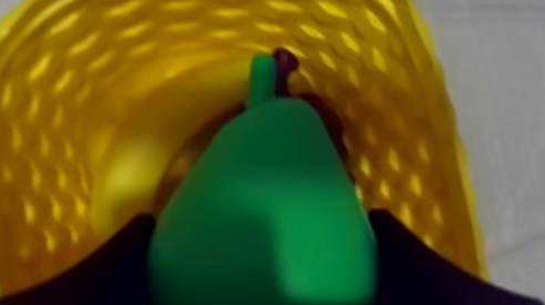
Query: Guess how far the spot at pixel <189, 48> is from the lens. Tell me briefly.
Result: Looks like 209 mm.
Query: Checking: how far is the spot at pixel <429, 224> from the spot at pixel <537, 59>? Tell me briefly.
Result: They're about 201 mm apart.
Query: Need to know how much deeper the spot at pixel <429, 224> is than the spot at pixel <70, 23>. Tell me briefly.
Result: Approximately 32 mm.
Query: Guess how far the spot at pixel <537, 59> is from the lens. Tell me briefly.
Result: Around 288 mm.
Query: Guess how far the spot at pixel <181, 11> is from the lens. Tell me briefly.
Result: Its depth is about 187 mm.
